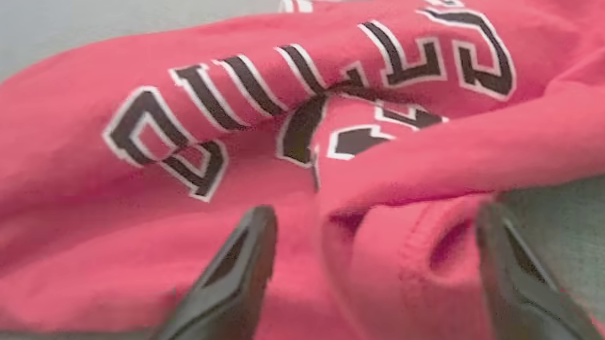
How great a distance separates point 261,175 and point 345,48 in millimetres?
58

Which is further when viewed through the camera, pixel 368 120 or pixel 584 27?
pixel 584 27

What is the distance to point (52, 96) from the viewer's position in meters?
0.199

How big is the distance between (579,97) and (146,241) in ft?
0.509

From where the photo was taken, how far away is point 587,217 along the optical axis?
16.0 centimetres

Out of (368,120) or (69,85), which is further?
(69,85)

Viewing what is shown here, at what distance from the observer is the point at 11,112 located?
0.651 ft

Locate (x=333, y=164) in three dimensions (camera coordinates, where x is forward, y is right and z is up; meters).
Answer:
(0.143, 0.009, 0.002)

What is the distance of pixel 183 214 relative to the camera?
0.190 meters

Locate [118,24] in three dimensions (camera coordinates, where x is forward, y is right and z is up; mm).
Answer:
(354, -123, 98)

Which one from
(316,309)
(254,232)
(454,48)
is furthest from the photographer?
(454,48)

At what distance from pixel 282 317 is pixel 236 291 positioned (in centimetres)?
6.6

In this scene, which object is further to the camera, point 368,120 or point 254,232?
point 368,120

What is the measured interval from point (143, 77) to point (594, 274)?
6.66 inches

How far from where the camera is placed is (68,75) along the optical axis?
21.0cm

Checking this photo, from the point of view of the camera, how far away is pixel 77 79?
0.671ft

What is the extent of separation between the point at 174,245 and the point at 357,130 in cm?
7.5

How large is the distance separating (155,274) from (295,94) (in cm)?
7.9

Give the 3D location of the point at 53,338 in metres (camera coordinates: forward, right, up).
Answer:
(0.171, -0.081, -0.055)

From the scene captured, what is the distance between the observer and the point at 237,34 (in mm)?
214

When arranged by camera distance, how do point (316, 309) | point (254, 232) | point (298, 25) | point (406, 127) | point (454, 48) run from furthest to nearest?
1. point (298, 25)
2. point (454, 48)
3. point (406, 127)
4. point (316, 309)
5. point (254, 232)

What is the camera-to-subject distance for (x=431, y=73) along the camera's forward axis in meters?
0.186

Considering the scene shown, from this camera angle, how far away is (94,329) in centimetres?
16.3
